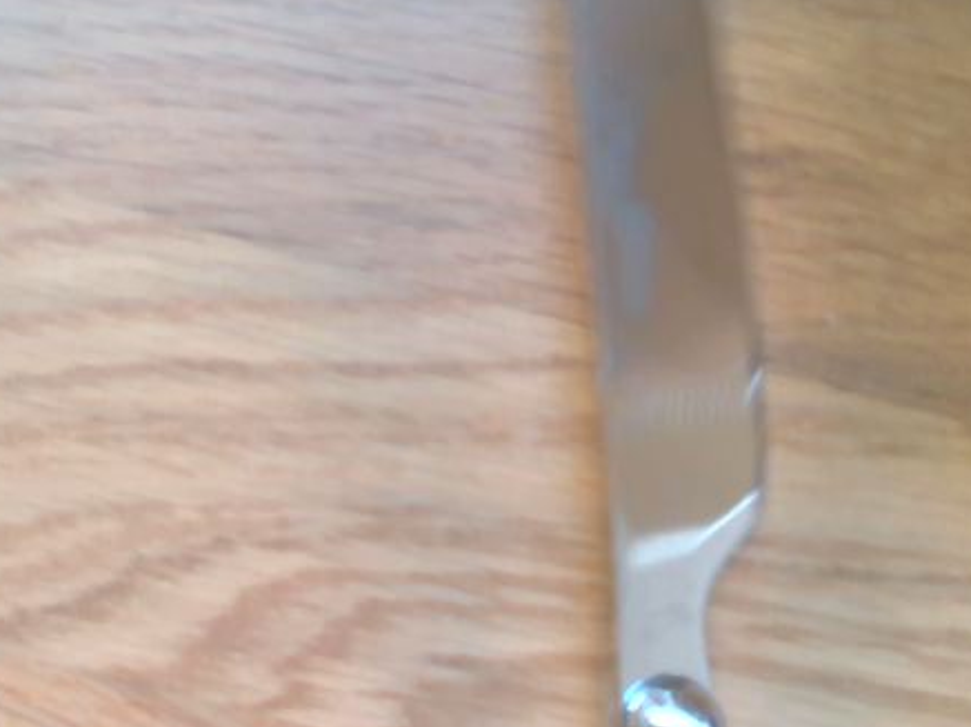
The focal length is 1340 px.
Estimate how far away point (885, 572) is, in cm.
14.9
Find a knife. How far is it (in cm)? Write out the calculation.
Position in the image: (683, 374)
Edge pixels: (605, 444), (761, 438)
Span in the image = √((761 - 605)² + (444 - 438)²) = 156 px
Actual span ≈ 1.7 cm
Depth = focal length × actual span / span in the image = 1340 × 1.7 / 156 = 14.6 cm
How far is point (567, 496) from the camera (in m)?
0.148
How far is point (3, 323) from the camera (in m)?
0.145
